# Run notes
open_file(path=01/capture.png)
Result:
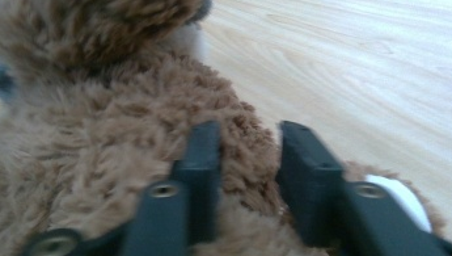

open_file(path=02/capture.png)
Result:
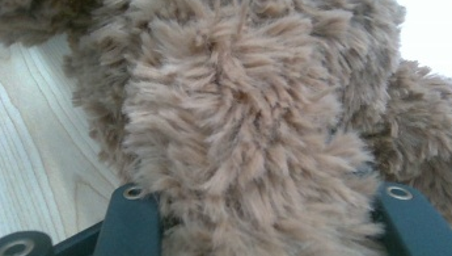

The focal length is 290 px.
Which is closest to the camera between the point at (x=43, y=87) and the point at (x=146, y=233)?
point at (x=146, y=233)

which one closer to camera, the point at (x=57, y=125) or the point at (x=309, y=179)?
point at (x=309, y=179)

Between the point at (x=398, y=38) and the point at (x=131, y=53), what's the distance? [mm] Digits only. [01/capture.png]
259

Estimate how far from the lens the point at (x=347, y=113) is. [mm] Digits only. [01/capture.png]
227

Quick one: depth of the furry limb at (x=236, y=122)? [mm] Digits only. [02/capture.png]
66

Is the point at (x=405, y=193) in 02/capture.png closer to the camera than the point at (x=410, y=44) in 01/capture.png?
Yes.

